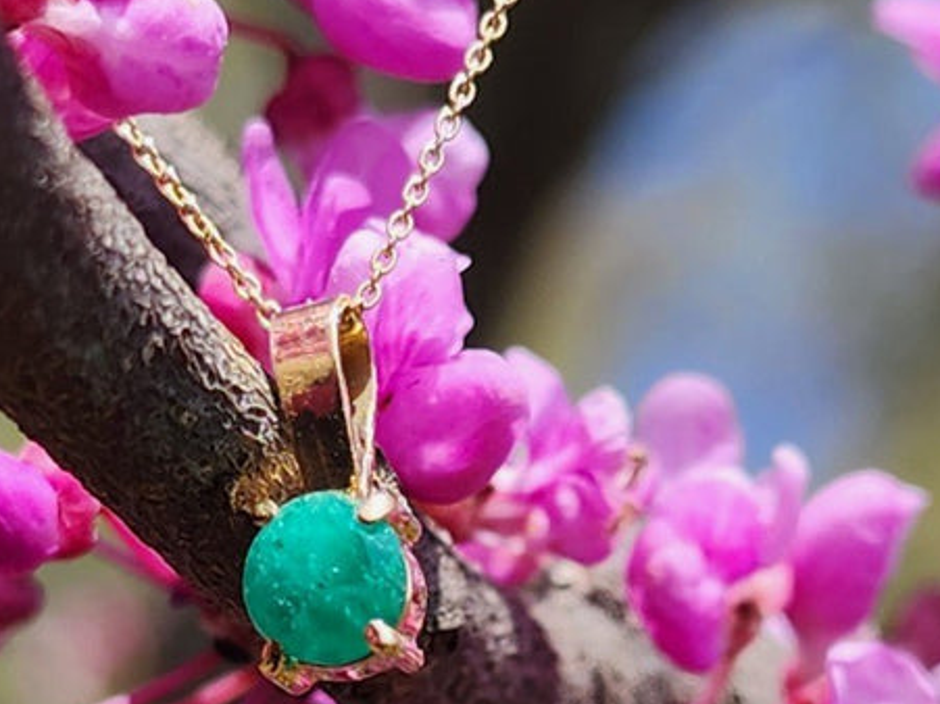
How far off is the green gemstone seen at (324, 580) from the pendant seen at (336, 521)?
0.2 cm
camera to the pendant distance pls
8.3 cm
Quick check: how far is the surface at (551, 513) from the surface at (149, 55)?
2.5 cm
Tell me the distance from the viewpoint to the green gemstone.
8.2 cm
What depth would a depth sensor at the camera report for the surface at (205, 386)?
8.3 cm
